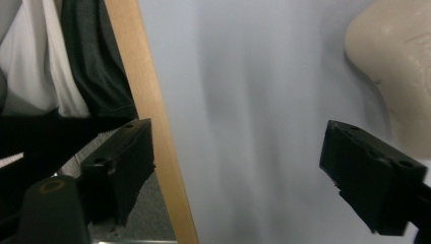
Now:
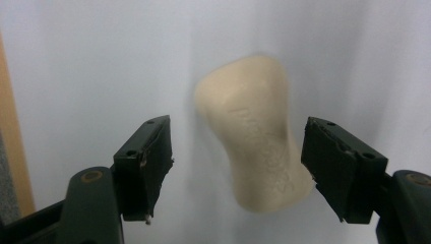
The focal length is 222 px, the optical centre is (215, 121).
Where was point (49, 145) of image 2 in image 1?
[189, 129]
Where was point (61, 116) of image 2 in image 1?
[198, 98]
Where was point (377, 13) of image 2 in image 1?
out of view
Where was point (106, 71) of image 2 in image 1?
[237, 44]
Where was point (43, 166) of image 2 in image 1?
[186, 149]
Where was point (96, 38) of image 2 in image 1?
[224, 13]
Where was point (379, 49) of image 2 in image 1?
out of view
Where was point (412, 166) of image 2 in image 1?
out of view
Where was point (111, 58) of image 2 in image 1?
[241, 30]
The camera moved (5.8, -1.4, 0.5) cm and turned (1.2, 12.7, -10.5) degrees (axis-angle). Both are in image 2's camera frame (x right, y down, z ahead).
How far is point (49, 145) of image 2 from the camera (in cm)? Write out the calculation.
Same point in image 1: (189, 129)
Lens distortion: small
With the camera's turn undone = (189, 129) rotated by (-1.2, -12.7, 10.5) degrees = (136, 124)
Disparity in x = 136 − 49 = 87 px
Pixels from centre = 136 − 215 = -79 px
Depth = (focal length × move right − pixels from centre × move ahead) / disparity = (222 × 5.8 − (-79) × 0.5) / 87 = (1287.6 − (-39.5)) / 87 = 1327.1 / 87 = 15.3 cm
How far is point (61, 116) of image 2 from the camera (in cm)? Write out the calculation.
Same point in image 1: (198, 98)
Lens distortion: small
With the camera's turn undone = (198, 98) rotated by (-1.2, -12.7, 10.5) degrees = (152, 94)
Disparity in x = 152 − 61 = 91 px
Pixels from centre = 152 − 215 = -63 px
Depth = (focal length × move right − pixels from centre × move ahead) / disparity = (222 × 5.8 − (-63) × 0.5) / 91 = (1287.6 − (-31.5)) / 91 = 1319.1 / 91 = 14.5 cm
